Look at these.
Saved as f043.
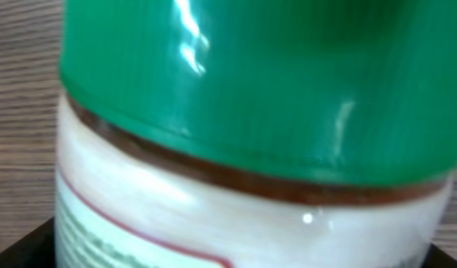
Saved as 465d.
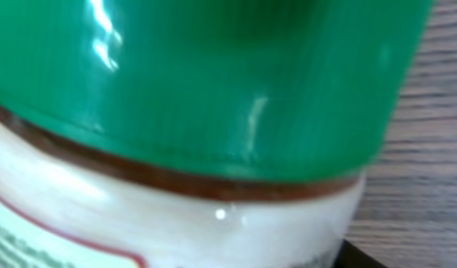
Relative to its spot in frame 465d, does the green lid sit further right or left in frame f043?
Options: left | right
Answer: right
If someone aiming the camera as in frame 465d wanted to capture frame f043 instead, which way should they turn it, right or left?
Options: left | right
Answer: left
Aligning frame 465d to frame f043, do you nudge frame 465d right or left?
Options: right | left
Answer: right
